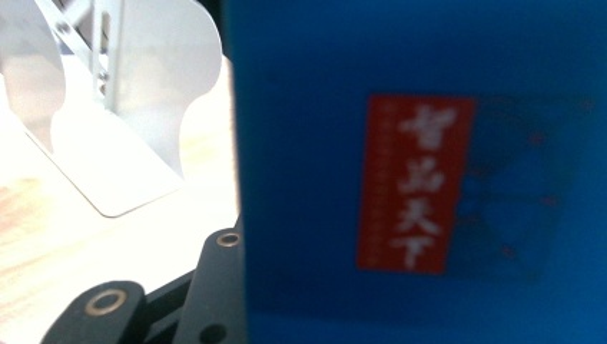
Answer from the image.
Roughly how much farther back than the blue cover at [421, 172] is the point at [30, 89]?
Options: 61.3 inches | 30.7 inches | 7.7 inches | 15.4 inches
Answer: 7.7 inches
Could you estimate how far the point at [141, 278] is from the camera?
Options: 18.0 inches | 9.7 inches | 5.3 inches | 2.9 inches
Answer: 9.7 inches
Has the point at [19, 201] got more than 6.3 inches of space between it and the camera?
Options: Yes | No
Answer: Yes
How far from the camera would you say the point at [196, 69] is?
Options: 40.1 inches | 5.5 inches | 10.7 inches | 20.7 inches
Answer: 10.7 inches
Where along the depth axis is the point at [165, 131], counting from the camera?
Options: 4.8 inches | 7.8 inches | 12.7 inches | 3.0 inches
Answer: 12.7 inches
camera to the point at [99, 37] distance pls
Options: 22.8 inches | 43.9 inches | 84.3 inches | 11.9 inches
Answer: 11.9 inches
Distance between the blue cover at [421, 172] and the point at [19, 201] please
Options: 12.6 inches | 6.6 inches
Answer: 12.6 inches
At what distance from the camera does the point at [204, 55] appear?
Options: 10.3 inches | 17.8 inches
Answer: 10.3 inches
